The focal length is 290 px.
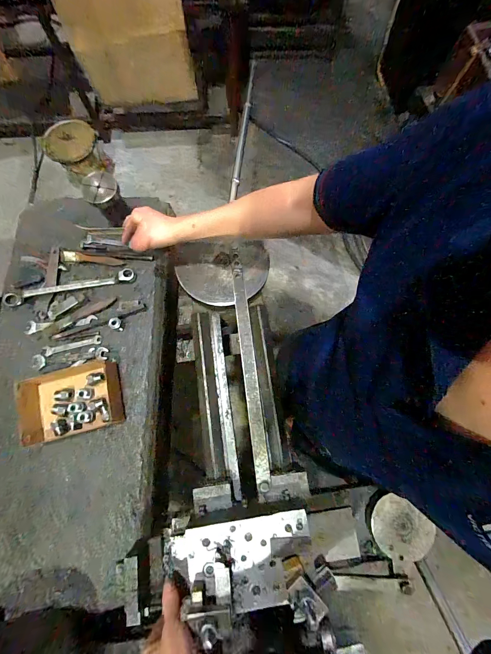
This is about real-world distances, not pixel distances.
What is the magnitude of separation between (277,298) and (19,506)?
120.2 cm

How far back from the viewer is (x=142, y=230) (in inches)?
19.13

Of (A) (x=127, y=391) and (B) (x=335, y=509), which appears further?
(A) (x=127, y=391)

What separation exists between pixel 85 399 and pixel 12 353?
7.61 inches

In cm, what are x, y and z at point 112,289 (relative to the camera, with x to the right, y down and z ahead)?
(-27.5, -7.8, 59.5)

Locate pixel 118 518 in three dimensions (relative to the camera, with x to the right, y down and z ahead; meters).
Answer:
(-0.223, 0.337, 0.504)

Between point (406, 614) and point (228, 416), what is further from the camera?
point (406, 614)

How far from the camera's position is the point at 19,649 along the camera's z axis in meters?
0.43

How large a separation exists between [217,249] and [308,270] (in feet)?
3.41

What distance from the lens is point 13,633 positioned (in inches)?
17.65

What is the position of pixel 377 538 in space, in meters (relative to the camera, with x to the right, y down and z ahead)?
(0.205, 0.329, 0.445)

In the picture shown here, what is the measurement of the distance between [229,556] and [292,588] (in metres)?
0.09

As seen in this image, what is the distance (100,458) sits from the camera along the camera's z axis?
542 mm

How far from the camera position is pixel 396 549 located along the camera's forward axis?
0.44 meters

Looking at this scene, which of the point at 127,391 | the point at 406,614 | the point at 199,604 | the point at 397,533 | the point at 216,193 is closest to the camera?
the point at 199,604

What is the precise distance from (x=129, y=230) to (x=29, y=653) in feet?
2.18

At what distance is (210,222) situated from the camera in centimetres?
46.7

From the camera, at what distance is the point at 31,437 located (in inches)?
20.14

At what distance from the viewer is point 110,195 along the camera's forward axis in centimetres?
53.1

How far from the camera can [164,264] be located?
0.61 metres

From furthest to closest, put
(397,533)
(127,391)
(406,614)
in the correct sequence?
(406,614), (127,391), (397,533)

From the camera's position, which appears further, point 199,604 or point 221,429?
point 221,429

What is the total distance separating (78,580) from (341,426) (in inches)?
20.16
